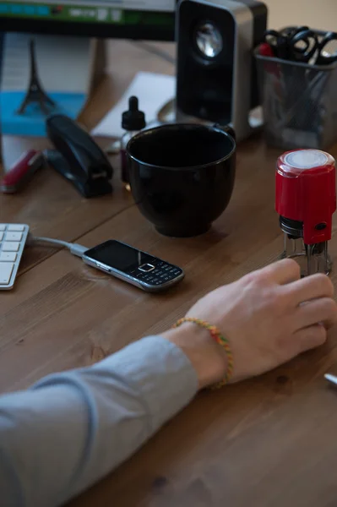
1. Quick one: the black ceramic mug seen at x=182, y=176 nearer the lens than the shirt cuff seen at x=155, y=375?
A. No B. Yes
A
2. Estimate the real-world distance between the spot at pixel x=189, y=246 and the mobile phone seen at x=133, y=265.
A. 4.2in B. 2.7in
B
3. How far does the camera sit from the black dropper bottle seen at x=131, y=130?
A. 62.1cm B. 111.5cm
B
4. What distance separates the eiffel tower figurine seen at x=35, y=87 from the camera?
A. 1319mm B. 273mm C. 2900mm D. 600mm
A
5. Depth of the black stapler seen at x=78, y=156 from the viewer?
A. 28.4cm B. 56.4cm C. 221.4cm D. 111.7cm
D
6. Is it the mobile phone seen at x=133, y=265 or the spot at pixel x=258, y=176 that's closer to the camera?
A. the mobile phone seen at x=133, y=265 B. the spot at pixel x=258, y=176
A
